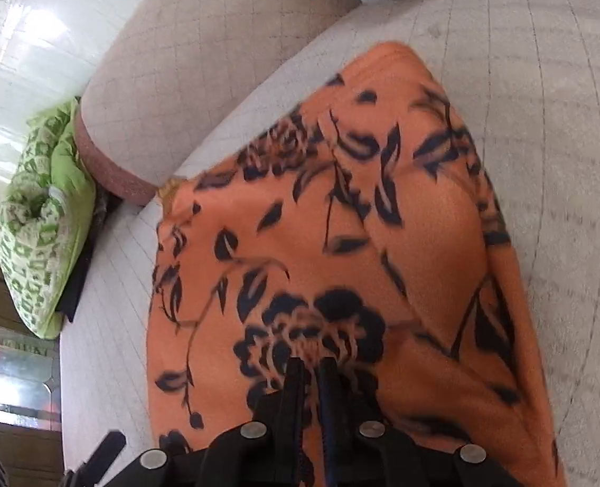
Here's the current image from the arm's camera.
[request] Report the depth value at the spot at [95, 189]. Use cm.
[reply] 51.4cm or so.
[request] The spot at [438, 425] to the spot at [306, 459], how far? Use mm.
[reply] About 51mm apart.
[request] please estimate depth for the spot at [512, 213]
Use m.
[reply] Estimated at 0.129m.
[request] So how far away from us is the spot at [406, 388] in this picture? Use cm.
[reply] I'd estimate 9.1cm.
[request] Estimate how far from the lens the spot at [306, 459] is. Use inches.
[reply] Around 4.0in.
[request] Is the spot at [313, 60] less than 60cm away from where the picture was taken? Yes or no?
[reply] yes
